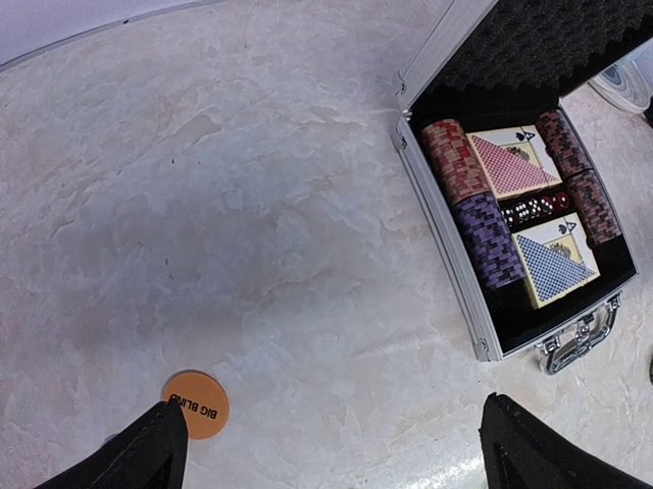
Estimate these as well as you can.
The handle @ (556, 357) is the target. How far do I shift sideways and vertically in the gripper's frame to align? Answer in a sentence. You'd move 19.9 cm right and 11.5 cm down.
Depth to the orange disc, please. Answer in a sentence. The camera is 22.5 cm from the orange disc.
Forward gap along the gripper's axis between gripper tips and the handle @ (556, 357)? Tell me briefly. Roughly 12.7 cm ahead of the tips.
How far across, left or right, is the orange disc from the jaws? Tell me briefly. From here, 9.0 cm left.
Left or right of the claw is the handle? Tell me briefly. Right, I think.
